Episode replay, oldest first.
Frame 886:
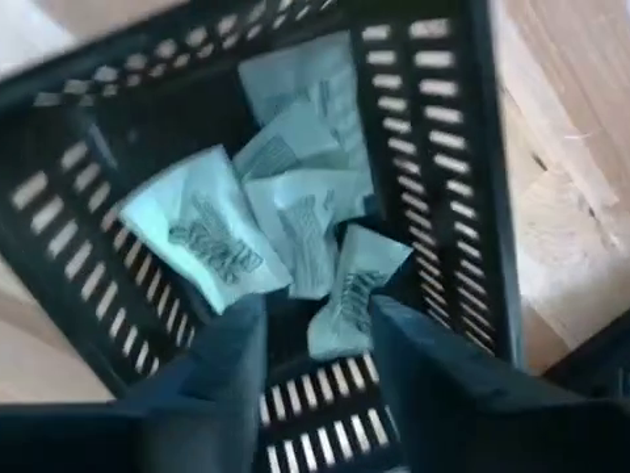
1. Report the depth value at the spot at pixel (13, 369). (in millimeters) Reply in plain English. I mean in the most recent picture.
That's 165 mm.
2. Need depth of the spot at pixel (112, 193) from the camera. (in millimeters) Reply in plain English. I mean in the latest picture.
Depth: 128 mm.
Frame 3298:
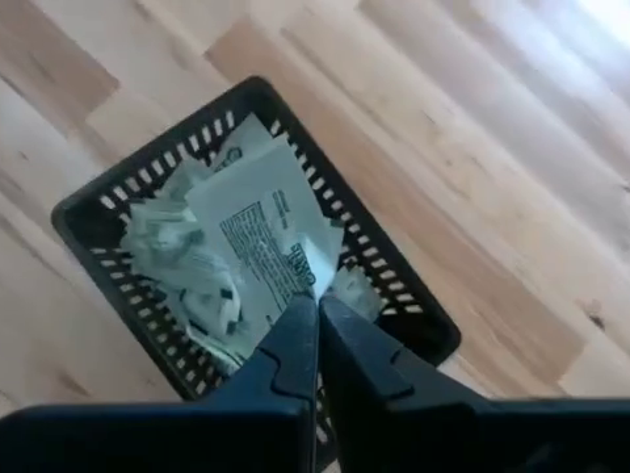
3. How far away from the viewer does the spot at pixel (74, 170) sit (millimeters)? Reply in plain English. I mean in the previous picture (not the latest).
Around 114 mm.
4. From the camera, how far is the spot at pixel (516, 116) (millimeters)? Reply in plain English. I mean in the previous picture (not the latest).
It's about 169 mm away.
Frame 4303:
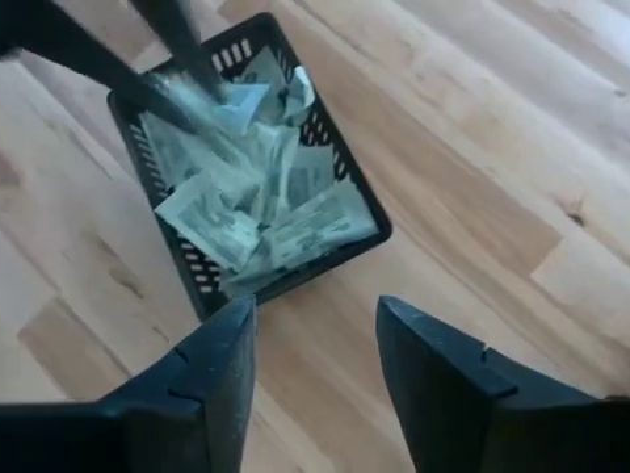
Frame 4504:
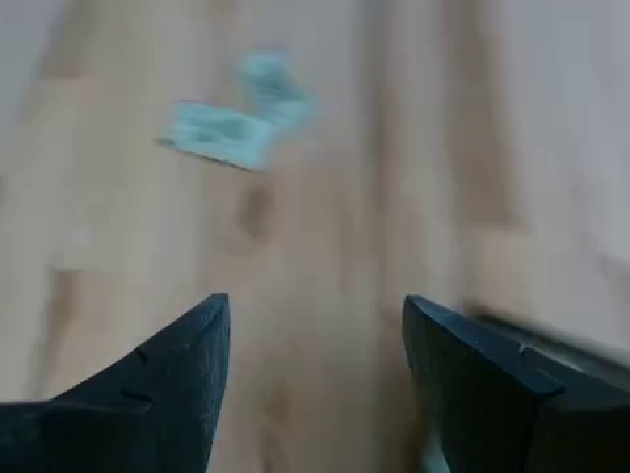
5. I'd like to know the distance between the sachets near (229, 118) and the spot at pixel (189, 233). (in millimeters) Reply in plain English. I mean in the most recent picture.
Just about 76 mm.
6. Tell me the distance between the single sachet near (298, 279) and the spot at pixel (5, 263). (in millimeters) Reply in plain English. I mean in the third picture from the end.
I'd say 153 mm.
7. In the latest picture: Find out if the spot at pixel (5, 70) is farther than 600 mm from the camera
no
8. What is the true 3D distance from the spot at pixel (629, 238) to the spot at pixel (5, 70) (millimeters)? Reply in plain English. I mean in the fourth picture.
I get 399 mm.
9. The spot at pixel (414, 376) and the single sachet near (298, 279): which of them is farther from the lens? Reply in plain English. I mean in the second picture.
The single sachet near (298, 279) is further.
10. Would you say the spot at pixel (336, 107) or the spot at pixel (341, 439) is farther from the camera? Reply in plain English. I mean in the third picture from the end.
Farther: the spot at pixel (336, 107)
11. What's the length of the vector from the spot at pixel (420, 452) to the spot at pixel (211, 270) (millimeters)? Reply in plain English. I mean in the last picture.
Looks like 142 mm.
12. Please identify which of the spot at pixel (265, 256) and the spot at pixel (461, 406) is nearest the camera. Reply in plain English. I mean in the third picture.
The closer one is the spot at pixel (461, 406).
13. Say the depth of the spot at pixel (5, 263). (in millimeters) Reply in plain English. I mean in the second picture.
About 208 mm from the camera.
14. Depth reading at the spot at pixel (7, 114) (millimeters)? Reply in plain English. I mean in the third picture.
308 mm, roughly.
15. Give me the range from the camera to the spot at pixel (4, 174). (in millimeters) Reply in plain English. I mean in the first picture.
Around 89 mm.
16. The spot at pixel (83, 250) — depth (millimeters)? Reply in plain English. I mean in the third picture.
I'd say 287 mm.
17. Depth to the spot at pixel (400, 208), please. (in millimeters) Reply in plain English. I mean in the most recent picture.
Roughly 252 mm.
